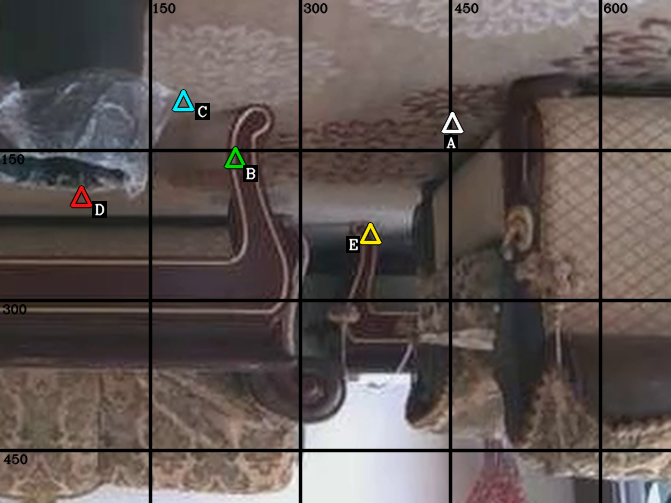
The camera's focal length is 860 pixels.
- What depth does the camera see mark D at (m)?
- 2.46 meters
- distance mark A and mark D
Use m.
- 1.19 meters
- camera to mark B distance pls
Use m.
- 1.64 meters
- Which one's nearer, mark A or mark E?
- mark A
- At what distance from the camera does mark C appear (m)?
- 1.62 meters
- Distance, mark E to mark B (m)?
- 1.36 meters
